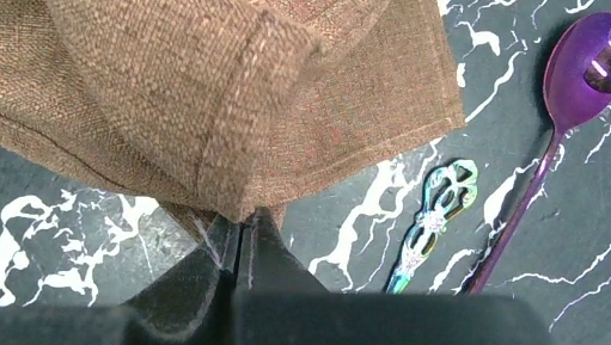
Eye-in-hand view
- Estimate the distance between the camera and the spot at [77, 262].
a. 501 mm
b. 239 mm
c. 114 mm
d. 54 mm
- b. 239 mm
- How far into the scene is the purple-headed utensil seen at [588, 62], counting from the camera?
a. 30 mm
b. 121 mm
c. 60 mm
d. 242 mm
- d. 242 mm
- Give the depth of the napkin seen at [122, 20] relative to the camera.
a. 18 mm
b. 33 mm
c. 108 mm
d. 60 mm
- c. 108 mm
- How far is the spot at [580, 100] from me, looking through this camera?
a. 245 mm
b. 519 mm
- a. 245 mm
- Give me the difference in range between the spot at [482, 244] and the spot at [495, 307], the first being farther.
a. 97 mm
b. 228 mm
c. 149 mm
- b. 228 mm
